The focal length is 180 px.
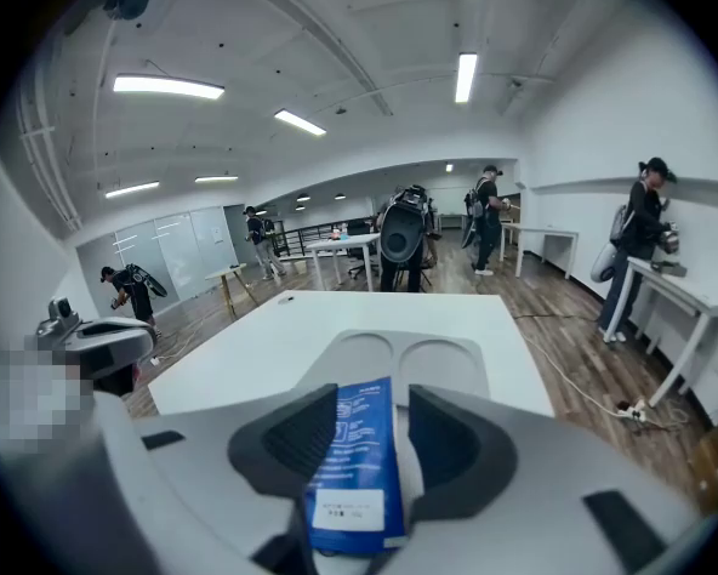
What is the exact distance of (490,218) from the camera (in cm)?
212.8

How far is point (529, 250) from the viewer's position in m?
3.060

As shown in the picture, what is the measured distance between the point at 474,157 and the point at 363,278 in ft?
11.514

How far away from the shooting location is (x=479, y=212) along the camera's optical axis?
7.110 ft

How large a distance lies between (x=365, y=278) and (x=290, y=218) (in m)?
3.967

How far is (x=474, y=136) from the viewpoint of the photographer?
2773 millimetres

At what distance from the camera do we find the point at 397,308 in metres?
0.486

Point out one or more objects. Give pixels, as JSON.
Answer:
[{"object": "blue packet", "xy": [351, 465]}]

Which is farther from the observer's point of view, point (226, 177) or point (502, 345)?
point (226, 177)

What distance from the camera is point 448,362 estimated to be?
0.179 metres

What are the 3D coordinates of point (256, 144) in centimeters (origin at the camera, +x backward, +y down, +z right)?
(-384.1, -374.6, -273.3)

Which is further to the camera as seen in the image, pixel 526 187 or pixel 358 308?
pixel 526 187

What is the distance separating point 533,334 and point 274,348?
1.885 meters

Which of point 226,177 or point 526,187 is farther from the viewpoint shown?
point 226,177

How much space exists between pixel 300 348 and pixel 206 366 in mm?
248

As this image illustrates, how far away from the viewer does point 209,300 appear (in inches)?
140.71

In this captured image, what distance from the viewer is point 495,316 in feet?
1.199

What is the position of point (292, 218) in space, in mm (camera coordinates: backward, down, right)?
(-5561, -2193, -2124)
